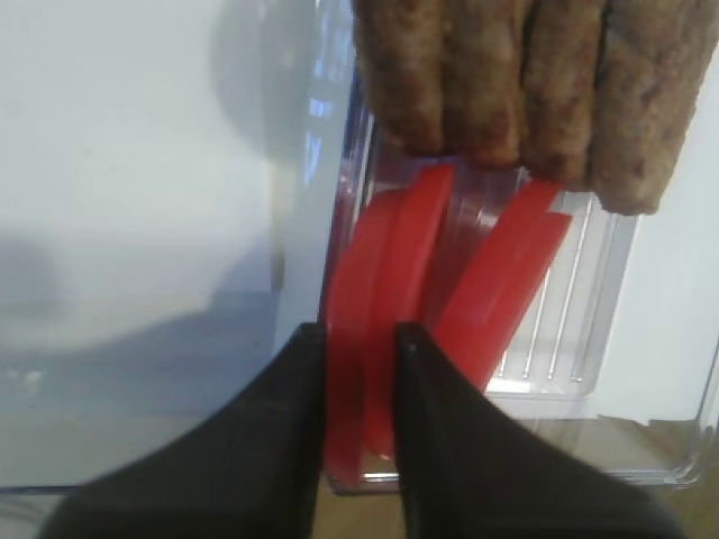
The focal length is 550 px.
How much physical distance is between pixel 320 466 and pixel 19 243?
0.111 meters

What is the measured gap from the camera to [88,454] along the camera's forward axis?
0.543 feet

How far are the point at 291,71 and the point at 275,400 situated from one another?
4.52 inches

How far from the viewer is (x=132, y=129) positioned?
160 mm

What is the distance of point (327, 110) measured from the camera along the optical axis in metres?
0.172

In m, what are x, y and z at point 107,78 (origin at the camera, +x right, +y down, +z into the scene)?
(-0.072, -0.049, 0.155)

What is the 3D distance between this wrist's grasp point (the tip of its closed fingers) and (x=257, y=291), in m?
0.067

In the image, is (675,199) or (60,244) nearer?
(60,244)

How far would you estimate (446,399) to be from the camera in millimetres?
84

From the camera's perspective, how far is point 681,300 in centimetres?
23.1

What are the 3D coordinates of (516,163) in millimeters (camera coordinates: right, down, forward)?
(40, -23, 144)

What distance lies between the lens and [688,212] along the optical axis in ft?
0.728

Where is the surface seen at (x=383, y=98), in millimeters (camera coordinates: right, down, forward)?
(4, -33, 117)

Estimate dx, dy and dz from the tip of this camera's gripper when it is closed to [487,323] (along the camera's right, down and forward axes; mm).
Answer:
(29, -8, 5)

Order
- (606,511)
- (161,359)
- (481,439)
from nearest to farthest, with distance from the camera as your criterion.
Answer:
(606,511) < (481,439) < (161,359)

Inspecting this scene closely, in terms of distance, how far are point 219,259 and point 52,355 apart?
5.7cm

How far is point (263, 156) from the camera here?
0.560ft

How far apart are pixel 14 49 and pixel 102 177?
39 mm

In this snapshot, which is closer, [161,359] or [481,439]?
[481,439]

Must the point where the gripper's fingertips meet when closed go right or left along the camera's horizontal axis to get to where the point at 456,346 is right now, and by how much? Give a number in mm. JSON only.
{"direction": "right", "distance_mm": 22}

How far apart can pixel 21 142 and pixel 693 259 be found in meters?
0.245

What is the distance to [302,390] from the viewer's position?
0.087 metres

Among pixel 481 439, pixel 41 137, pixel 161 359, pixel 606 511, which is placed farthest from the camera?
pixel 161 359

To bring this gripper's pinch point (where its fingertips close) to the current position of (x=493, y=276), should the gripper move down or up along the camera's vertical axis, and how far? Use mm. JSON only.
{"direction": "up", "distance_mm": 19}

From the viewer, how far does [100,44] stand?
153 mm

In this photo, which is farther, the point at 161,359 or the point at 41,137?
the point at 161,359

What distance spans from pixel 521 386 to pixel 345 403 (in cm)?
12.6
